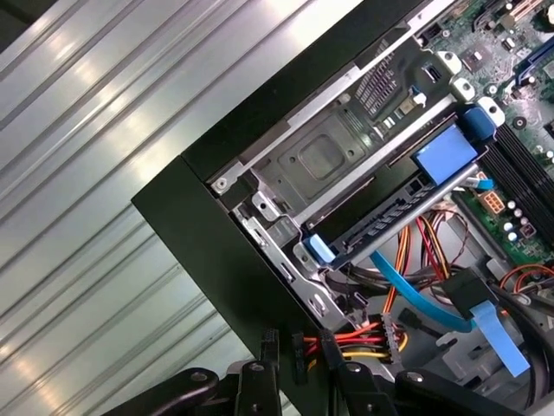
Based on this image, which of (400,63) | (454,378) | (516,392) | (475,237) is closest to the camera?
(400,63)

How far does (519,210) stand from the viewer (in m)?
0.300

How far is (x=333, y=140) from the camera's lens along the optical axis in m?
0.334

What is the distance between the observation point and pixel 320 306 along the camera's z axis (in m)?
0.174

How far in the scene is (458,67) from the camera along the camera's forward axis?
17.5 centimetres

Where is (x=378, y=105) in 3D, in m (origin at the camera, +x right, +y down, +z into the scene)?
(0.084, -0.088, 0.281)

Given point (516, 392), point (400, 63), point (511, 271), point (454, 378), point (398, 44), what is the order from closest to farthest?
point (398, 44) → point (400, 63) → point (516, 392) → point (454, 378) → point (511, 271)

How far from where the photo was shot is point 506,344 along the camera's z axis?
0.131 metres

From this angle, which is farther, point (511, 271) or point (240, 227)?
point (511, 271)

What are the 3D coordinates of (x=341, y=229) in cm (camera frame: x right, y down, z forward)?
(3.5, 0.9, 18.7)

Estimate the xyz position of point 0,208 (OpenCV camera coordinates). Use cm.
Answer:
(-29.8, -0.5, 36.5)

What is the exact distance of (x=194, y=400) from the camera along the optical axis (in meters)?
0.093

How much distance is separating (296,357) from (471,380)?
0.254 m

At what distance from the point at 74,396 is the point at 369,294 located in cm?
33.4

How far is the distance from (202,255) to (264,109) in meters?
0.079

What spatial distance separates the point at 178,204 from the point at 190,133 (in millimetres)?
197

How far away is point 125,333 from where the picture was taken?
0.360 m

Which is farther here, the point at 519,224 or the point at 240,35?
the point at 240,35

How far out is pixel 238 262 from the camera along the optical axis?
17.2 cm

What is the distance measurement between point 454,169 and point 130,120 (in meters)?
0.309

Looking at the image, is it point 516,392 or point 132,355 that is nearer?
point 516,392

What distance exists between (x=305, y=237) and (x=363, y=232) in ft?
0.102

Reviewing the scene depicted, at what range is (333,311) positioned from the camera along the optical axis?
17.3cm
